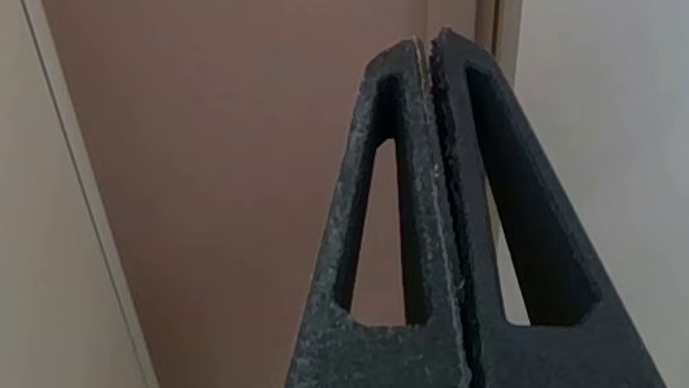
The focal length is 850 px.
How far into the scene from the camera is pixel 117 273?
629 millimetres

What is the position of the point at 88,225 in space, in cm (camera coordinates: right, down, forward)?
(-17.1, 2.0, 57.0)

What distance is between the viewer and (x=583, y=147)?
58.5 cm

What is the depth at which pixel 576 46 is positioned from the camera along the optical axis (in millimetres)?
529

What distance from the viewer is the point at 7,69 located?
440 mm

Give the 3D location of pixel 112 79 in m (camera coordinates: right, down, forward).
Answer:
(-0.171, -0.085, 0.617)

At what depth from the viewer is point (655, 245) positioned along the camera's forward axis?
65.4cm

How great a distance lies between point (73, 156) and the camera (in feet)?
1.77

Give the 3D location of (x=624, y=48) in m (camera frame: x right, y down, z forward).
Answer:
(0.180, -0.094, 0.532)

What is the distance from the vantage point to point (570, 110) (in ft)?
1.84

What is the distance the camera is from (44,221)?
0.49 m

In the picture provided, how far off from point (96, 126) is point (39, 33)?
162 millimetres

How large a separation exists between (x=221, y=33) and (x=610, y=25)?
0.868ft

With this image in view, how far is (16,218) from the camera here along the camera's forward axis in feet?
1.46
